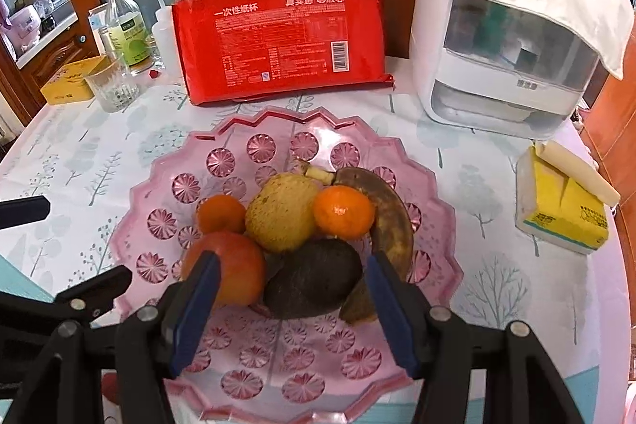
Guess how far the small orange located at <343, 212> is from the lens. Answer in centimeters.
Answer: 20.0 cm
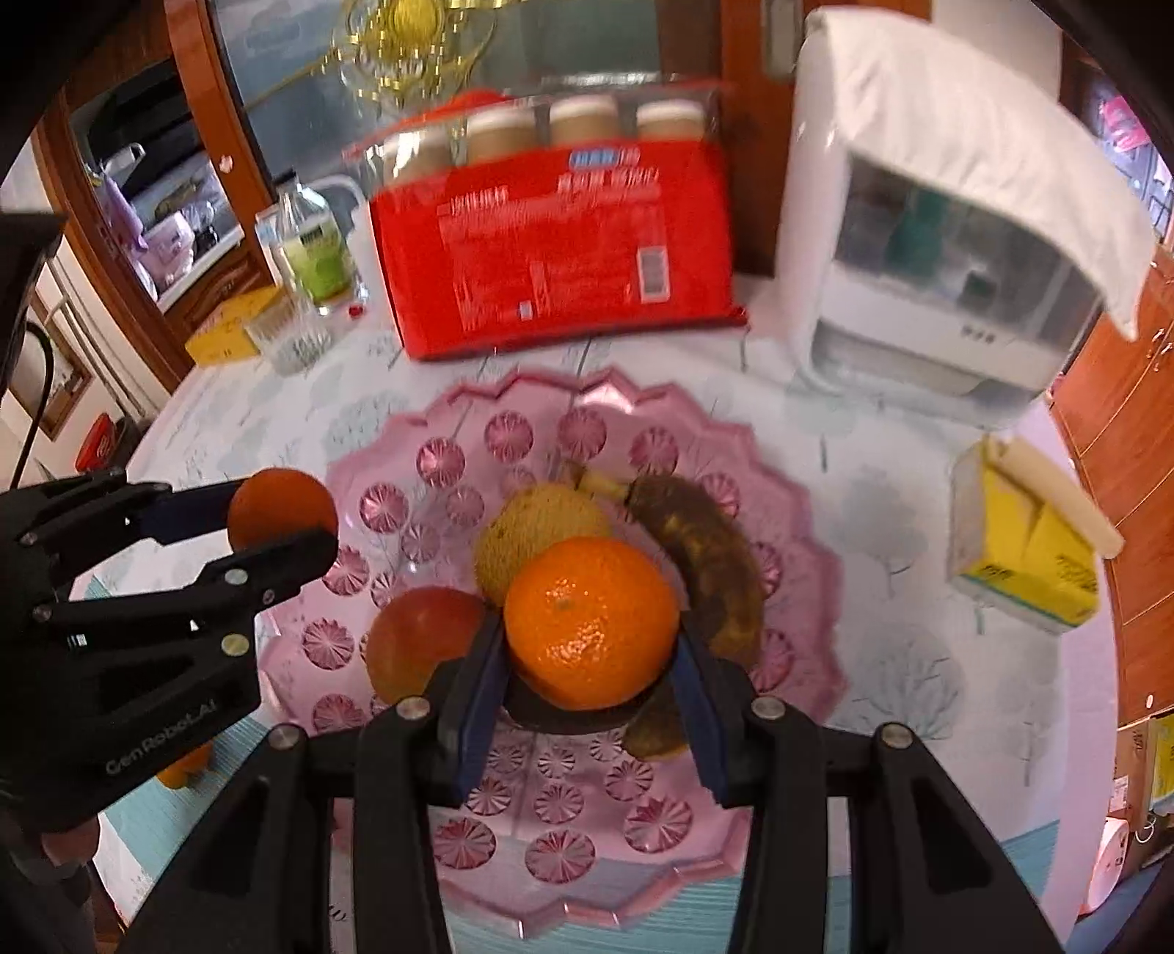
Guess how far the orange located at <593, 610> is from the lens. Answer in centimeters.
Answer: 9.7 cm
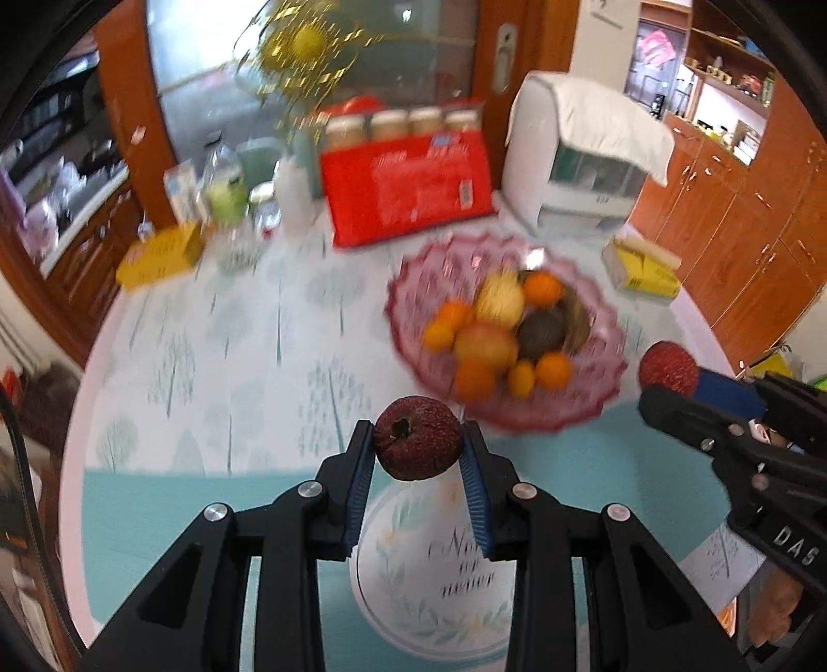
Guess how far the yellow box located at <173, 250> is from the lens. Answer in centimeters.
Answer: 42.0 cm
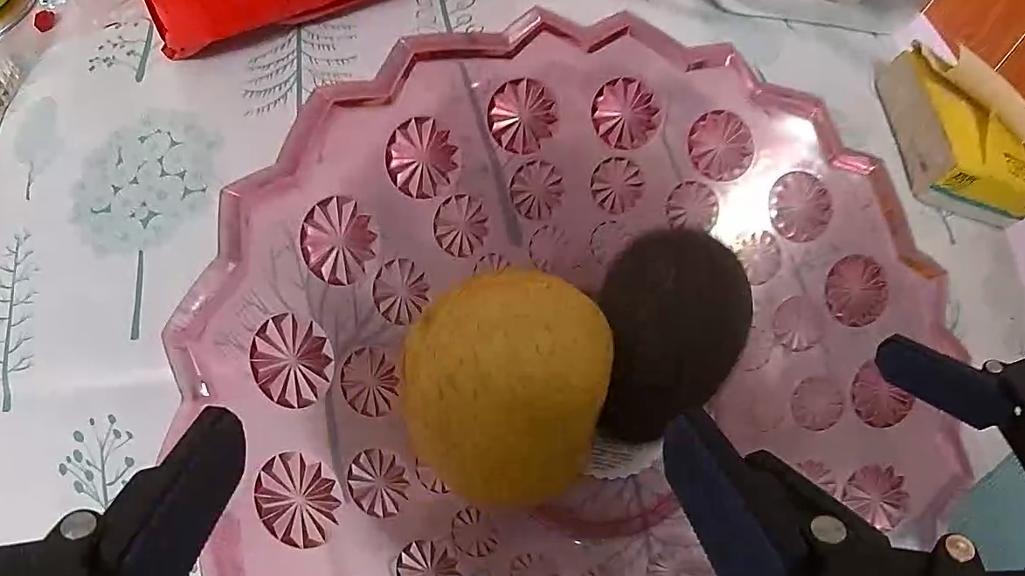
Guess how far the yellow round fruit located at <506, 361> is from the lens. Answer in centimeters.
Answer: 13.1 cm
